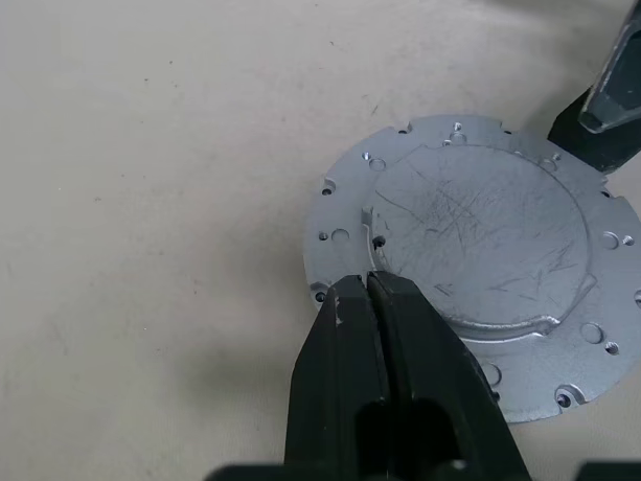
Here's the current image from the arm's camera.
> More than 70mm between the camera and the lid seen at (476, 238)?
Yes.
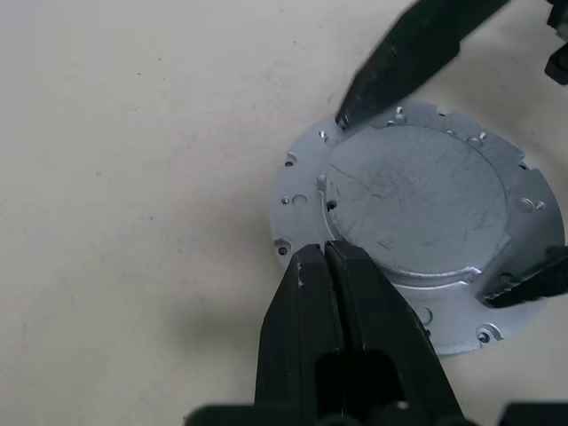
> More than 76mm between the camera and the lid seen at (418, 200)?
Yes.
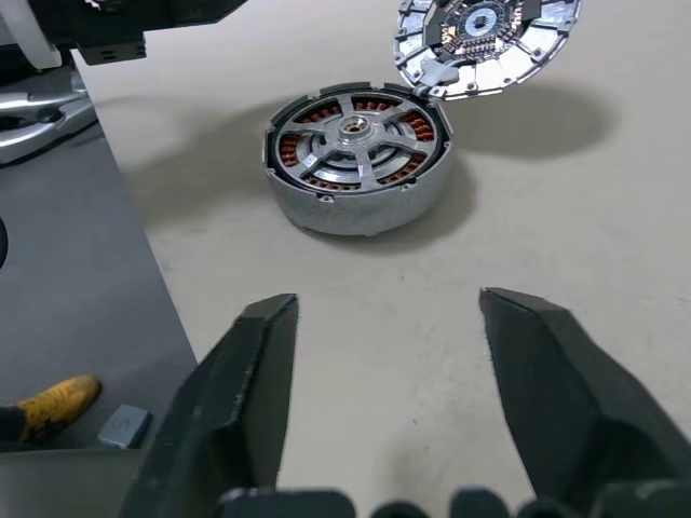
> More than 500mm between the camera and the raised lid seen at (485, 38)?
No.
